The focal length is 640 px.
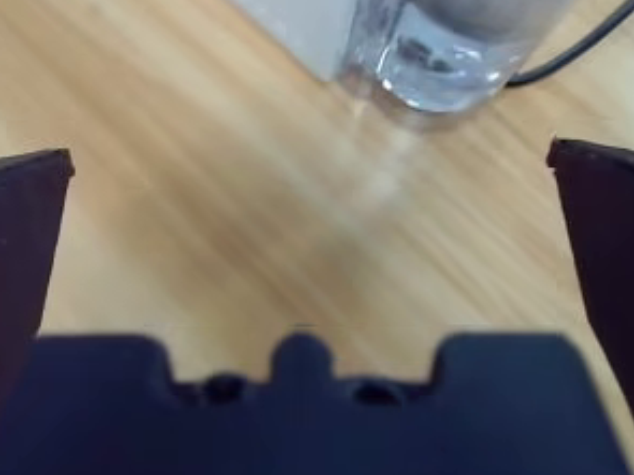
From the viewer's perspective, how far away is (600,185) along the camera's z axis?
0.335ft

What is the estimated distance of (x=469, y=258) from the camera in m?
0.32

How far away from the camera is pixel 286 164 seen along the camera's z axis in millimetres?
318

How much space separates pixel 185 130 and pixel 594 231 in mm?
246

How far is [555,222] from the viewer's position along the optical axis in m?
0.32

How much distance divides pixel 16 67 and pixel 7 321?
26.6 cm

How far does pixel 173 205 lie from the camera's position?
0.31m

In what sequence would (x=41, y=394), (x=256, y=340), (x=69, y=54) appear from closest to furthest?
(x=41, y=394), (x=256, y=340), (x=69, y=54)

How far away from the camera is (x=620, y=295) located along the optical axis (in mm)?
98

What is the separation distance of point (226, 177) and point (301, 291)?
0.221 ft

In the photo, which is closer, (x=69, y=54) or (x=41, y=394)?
(x=41, y=394)

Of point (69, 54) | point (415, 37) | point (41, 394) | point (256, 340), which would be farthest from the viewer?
point (69, 54)

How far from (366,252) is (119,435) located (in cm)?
26.3

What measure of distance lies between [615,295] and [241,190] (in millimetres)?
233

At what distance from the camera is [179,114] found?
31.9 centimetres

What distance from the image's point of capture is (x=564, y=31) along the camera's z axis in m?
0.35

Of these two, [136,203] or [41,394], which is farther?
[136,203]

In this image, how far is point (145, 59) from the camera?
324 millimetres

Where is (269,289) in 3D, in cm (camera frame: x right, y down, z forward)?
(-2.2, 2.4, 30.4)

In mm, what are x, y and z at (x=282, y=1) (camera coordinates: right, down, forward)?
(-16, -111, 292)

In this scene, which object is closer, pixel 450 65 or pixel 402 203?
pixel 450 65

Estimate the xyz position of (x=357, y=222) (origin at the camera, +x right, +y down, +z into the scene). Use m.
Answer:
(0.020, -0.008, 0.315)
